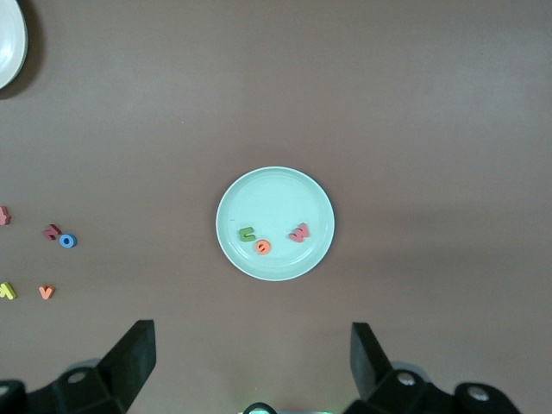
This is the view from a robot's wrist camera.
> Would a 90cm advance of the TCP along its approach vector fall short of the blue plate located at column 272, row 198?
Nope.
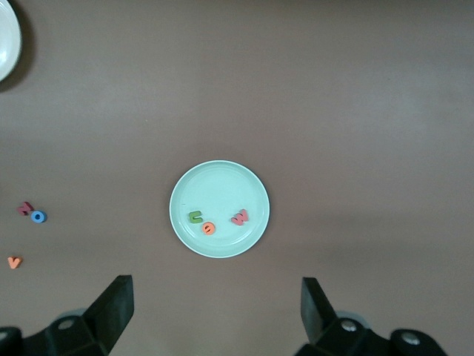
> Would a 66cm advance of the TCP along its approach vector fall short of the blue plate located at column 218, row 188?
Nope.
